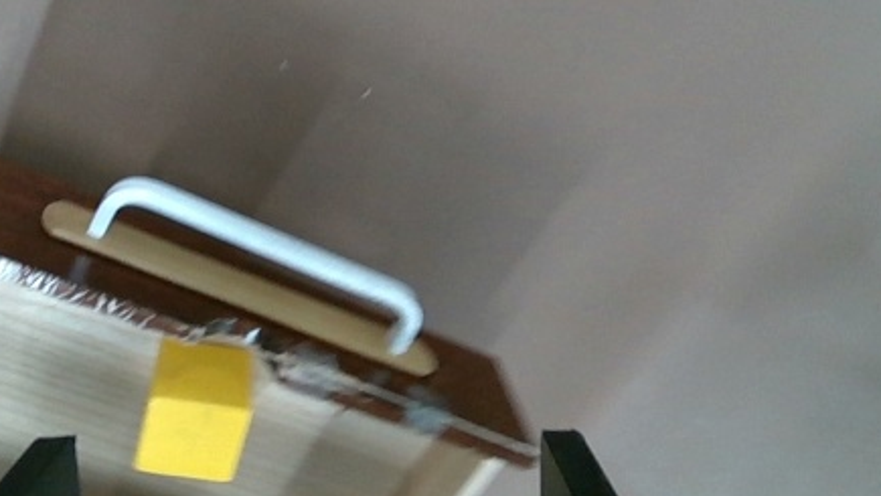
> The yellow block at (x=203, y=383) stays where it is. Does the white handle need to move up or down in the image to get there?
down
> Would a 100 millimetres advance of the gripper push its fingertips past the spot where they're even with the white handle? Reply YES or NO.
NO
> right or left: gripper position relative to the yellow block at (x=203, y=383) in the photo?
right
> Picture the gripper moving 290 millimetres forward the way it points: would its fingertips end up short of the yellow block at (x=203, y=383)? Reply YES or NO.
NO
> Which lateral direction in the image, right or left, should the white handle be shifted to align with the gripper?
right
